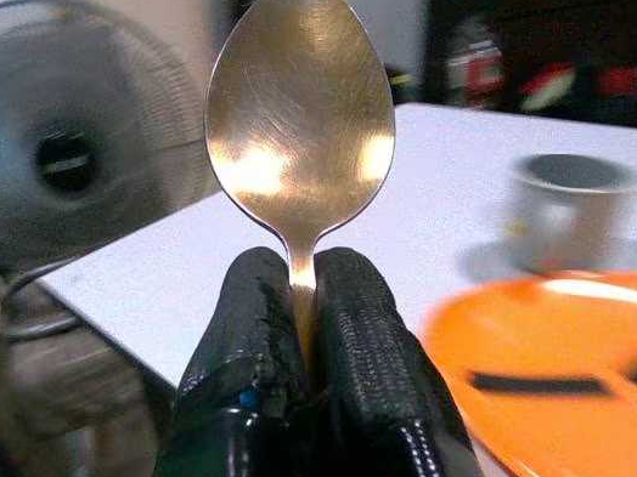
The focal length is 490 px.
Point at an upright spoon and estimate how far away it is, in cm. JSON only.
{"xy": [299, 115], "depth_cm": 11.3}
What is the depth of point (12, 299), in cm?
88.9
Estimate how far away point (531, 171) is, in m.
0.38
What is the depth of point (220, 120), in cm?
11.3
